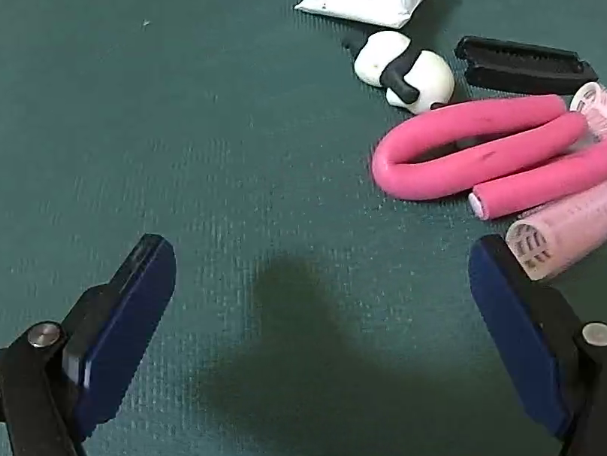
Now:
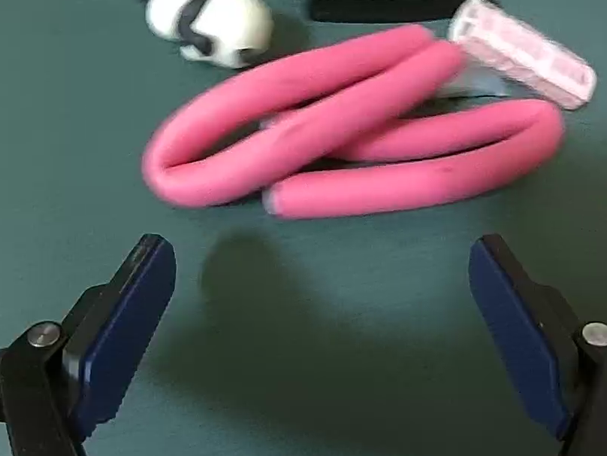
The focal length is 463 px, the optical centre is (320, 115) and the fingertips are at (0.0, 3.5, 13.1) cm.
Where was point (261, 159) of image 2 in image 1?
[464, 169]
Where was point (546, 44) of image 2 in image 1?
out of view
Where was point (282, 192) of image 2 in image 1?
[481, 194]
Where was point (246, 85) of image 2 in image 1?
[449, 117]
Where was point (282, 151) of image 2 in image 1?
[479, 166]
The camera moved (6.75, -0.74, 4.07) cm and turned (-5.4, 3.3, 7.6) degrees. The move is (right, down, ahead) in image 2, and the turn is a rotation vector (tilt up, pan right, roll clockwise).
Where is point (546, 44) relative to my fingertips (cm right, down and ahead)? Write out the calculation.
Same point in image 1: out of view, so can't triangulate
Depth by eye ≈ 18.9 cm
Right of the camera ≈ 10.2 cm
Down from the camera ≈ -3.2 cm
Offset = (right, down, depth) − fingertips = (10.2, -3.2, 18.9) − (0.0, 3.5, 13.1) = (10.2, -6.7, 5.8) cm
Between the fingers? no
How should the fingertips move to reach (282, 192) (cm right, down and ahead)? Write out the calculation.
Same point in image 1: (481, 194)
Lens distortion: small
With the camera's turn undone = (481, 194) rotated by (5.4, -3.3, -7.6) degrees = (456, 129)
Disparity in x = 456 − 282 = 174 px
Pixels from centre = 456 − 320 = 136 px
Depth = (focal length × move right − pixels from centre × move ahead) ÷ disparity = (463 × 6.75 − 136 × 4.07) ÷ 174 = (3125.25 − 553.52) ÷ 174 = 2571.73 ÷ 174 = 14.8 cm
Right of the camera = (x − centre x) × depth ÷ focal length = (282 − 320) × 14.8 ÷ 463 = -1.2 cm
Down from the camera = (y − centre y) × depth ÷ focal length = (192 − 115) × 14.8 ÷ 463 = 2.5 cm
Offset = (right, down, depth) − fingertips = (-1.2, 2.5, 14.8) − (0.0, 3.5, 13.1) = (-1.2, -1.0, 1.7) cm
Between the fingers? no
